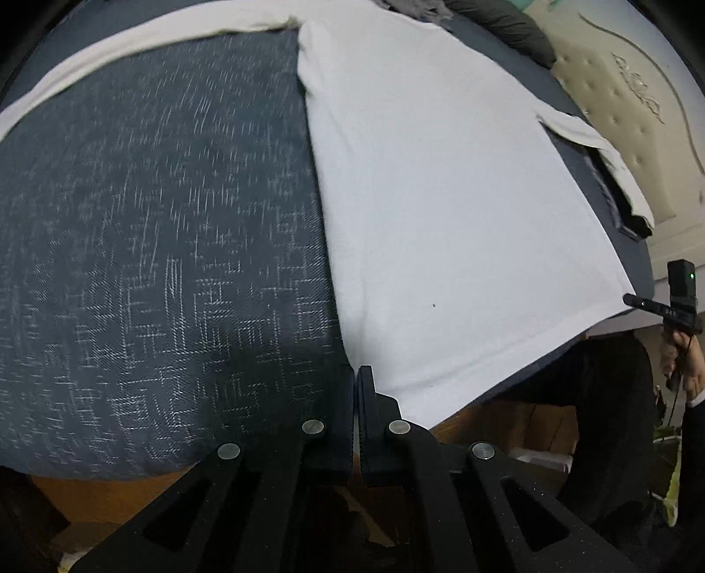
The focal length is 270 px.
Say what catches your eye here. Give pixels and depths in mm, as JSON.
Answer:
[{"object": "plain white long-sleeved shirt", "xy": [441, 199], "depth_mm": 205}, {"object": "dark blue white-flecked bedspread", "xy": [154, 229], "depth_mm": 125}]

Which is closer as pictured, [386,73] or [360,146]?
[360,146]

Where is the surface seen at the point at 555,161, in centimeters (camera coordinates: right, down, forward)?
(37.0, -25.7, 34.6)

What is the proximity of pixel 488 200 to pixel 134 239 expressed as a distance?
290 mm

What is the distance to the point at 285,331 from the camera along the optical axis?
14.4 centimetres

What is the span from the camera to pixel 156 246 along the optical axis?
12.4 centimetres

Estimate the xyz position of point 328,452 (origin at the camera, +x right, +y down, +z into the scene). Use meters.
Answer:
(-0.007, 0.044, 0.071)

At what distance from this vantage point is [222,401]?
0.403ft

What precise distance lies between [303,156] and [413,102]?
163 millimetres

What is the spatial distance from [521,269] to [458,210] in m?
0.09

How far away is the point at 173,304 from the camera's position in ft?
0.41

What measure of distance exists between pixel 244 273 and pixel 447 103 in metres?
0.31

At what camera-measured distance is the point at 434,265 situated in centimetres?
18.4

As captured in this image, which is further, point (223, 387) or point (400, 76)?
point (400, 76)

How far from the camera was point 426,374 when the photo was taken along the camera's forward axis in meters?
0.16

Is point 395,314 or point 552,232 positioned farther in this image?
point 552,232

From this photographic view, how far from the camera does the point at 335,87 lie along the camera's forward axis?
198 mm

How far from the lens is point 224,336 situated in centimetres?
13.1
